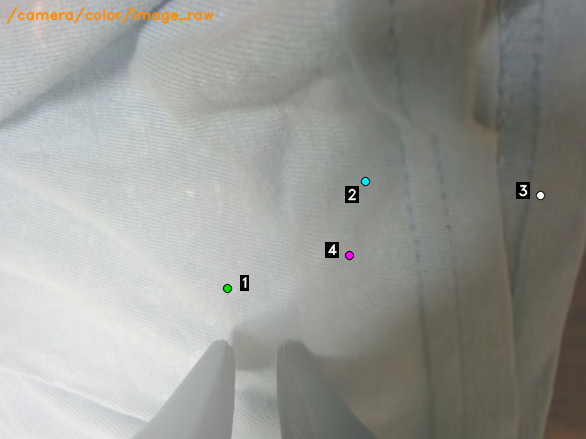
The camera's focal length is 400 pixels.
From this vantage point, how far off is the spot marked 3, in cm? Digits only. 7.5
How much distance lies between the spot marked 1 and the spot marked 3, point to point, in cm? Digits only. 6.7
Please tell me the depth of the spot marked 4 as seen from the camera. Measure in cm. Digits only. 8.5
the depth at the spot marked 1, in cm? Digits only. 9.5
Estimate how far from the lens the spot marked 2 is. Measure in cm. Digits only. 8.1
